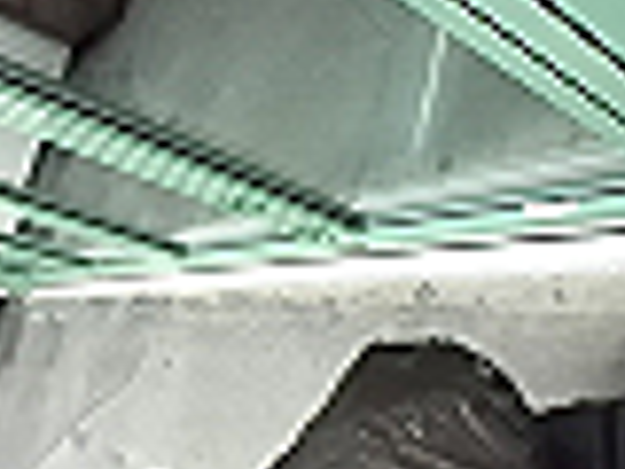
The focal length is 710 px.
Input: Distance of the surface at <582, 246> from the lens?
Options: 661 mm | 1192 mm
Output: 1192 mm
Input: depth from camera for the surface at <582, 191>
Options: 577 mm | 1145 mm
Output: 1145 mm
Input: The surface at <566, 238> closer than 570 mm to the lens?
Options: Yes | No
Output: No
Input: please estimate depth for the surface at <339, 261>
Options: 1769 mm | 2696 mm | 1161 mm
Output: 1769 mm
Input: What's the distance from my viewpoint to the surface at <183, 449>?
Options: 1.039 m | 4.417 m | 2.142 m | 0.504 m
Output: 2.142 m
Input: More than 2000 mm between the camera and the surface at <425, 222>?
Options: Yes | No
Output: No
